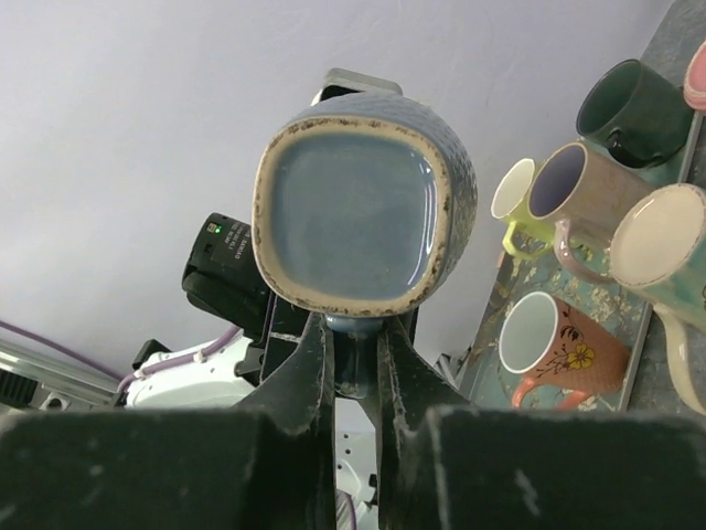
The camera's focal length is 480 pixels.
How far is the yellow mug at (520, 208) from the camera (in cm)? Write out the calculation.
True span ≈ 11.9 cm
Endpoints: (512, 167), (530, 259)
Span in the image = sqrt((530 - 512)^2 + (259 - 167)^2) = 94 px
Distance from the camera = focal length * true span / span in the image = 480 * 11.9 / 94 = 60.8 cm
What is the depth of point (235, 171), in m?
0.735
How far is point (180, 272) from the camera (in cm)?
77.9
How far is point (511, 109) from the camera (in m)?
0.740
